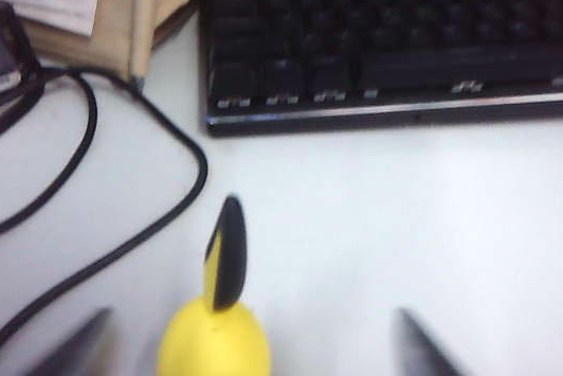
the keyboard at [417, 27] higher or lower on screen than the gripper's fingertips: higher
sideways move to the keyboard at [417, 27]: right by 7 centimeters
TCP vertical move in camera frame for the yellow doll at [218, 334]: down
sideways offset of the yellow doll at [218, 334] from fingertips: left by 1 centimeter
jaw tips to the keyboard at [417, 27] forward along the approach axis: 18 centimeters
